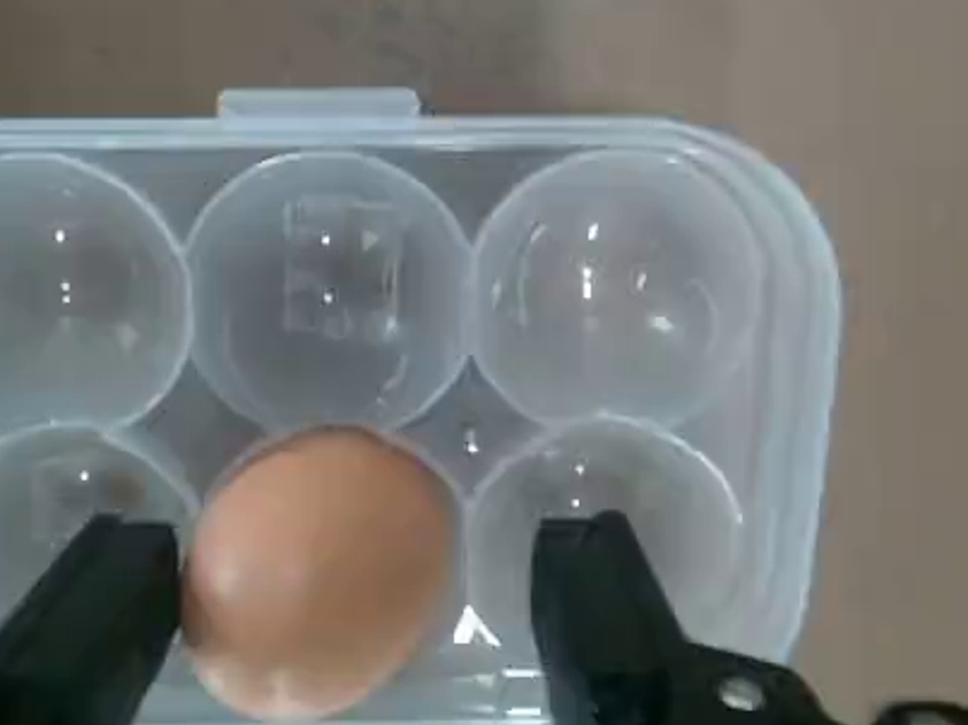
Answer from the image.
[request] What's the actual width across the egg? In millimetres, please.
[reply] 43
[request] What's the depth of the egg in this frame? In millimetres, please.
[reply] 147
